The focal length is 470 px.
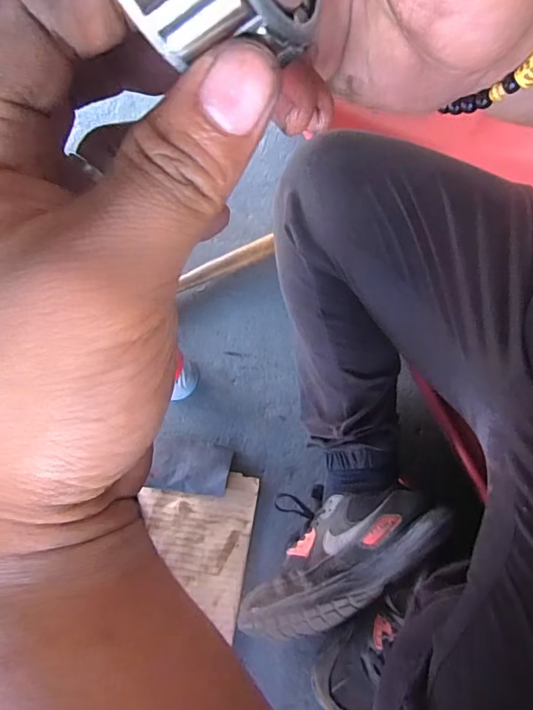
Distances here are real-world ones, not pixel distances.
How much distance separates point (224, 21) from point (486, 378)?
389 millimetres

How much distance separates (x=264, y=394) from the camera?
673 millimetres

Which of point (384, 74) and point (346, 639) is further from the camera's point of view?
point (346, 639)

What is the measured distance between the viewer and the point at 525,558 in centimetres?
26.2

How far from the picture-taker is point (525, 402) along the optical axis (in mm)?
360

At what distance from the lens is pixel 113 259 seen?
90 millimetres

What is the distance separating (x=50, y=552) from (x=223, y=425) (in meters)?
0.567

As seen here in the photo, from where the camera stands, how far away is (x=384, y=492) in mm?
536

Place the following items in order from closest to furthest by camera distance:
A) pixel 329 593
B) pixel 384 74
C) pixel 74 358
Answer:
1. pixel 74 358
2. pixel 384 74
3. pixel 329 593

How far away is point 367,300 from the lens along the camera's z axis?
0.509 meters

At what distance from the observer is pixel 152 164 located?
0.311 ft

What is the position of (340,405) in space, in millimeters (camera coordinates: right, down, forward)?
(92, 62, 547)

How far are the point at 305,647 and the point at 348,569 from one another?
0.141 m

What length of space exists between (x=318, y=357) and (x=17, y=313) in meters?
0.461

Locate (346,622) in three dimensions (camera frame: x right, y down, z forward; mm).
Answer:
(100, 323, 550)

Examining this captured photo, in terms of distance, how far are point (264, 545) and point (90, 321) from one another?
591 millimetres

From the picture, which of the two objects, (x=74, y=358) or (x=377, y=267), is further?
(x=377, y=267)

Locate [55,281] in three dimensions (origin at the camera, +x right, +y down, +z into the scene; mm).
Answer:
(-37, -13, 87)

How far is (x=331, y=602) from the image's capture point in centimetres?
51.0

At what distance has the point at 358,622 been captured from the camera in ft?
1.773

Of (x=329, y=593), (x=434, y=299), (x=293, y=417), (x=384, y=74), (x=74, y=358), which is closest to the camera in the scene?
(x=74, y=358)

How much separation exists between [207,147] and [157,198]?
0.052 feet

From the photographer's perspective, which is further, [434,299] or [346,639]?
[346,639]
